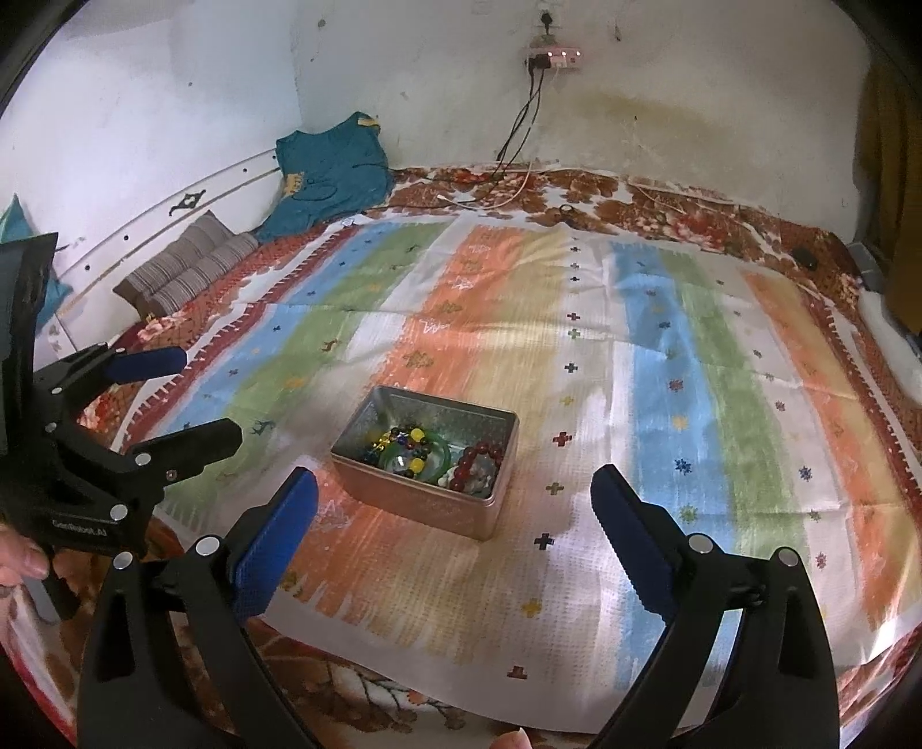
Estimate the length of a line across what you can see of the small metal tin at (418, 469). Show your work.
True size ≈ 11.1 cm
Endpoints: (405, 517), (439, 397)
Size in pixels = √((439 - 405)² + (517 - 397)²) = 125 px
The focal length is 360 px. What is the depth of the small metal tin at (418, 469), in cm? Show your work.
Depth = focal length · true size / size in pixels = 360 · 11.1 / 125 = 32.0 cm
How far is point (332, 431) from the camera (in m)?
0.36
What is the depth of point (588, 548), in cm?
24.9
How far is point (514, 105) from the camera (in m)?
0.85
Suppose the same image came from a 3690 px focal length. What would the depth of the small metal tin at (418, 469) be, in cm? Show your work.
Depth = focal length · true size / size in pixels = 3690 · 11.1 / 125 = 327.7 cm
